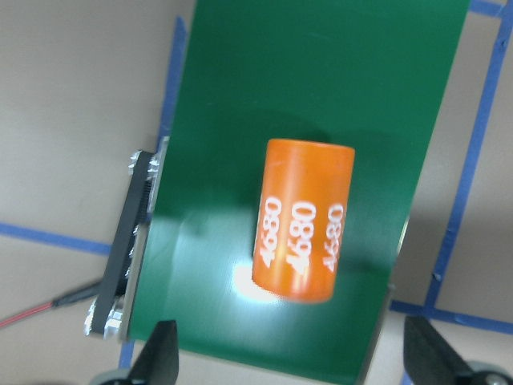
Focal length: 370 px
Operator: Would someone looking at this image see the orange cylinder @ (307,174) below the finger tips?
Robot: No.
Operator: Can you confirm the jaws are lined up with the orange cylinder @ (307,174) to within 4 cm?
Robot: No.
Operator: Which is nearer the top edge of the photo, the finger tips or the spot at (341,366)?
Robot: The finger tips are nearer the top of the photo than the spot at (341,366).
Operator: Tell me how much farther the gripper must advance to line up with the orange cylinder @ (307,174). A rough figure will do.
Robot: 2 cm more.
